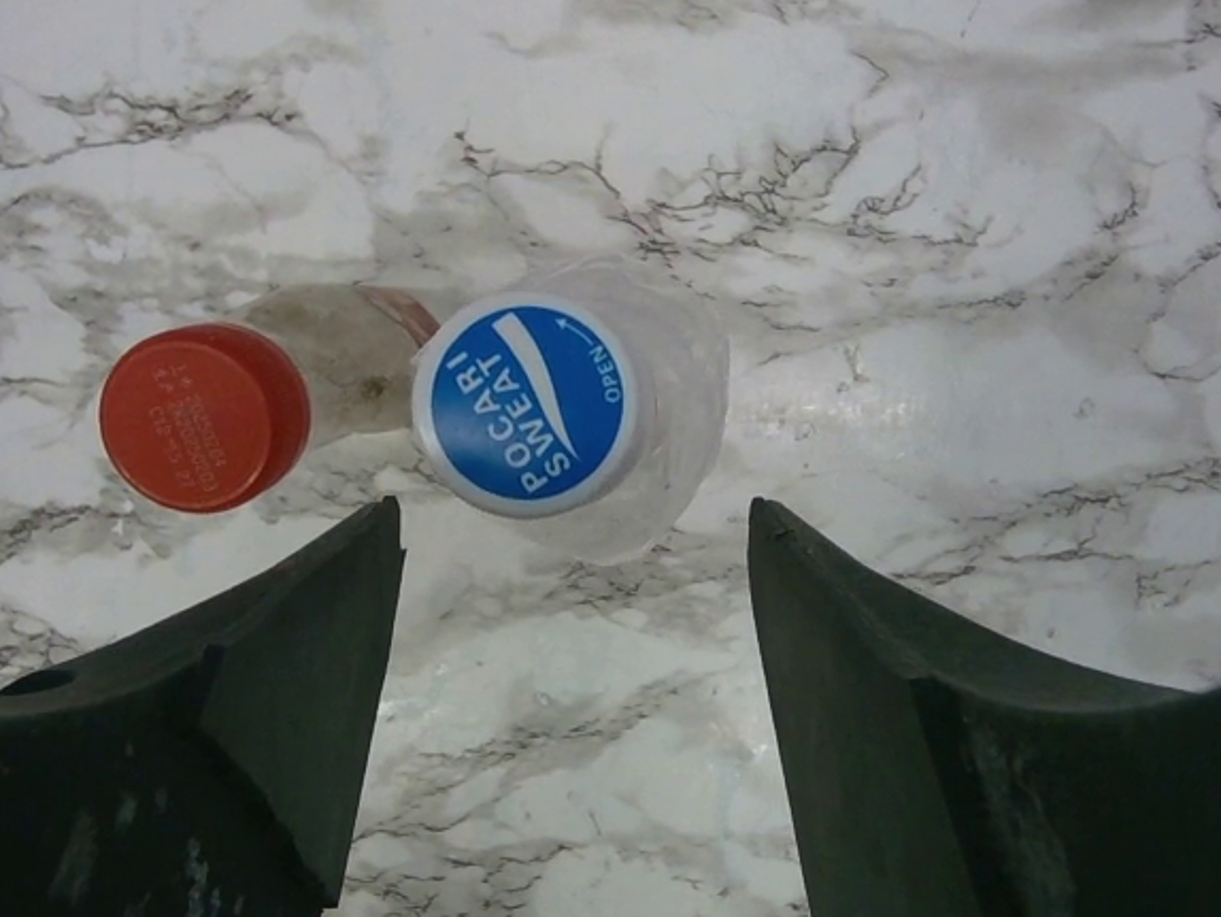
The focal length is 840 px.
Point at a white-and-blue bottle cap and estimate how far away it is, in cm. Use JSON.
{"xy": [524, 384], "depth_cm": 12.8}
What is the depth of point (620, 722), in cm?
32.0
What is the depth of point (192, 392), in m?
0.171
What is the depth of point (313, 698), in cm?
10.4
